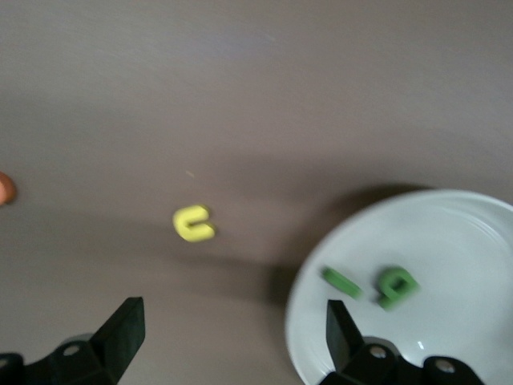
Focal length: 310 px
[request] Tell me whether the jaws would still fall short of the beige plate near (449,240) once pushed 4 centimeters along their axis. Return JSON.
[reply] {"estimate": true}
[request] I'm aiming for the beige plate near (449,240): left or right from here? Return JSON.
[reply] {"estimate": "right"}
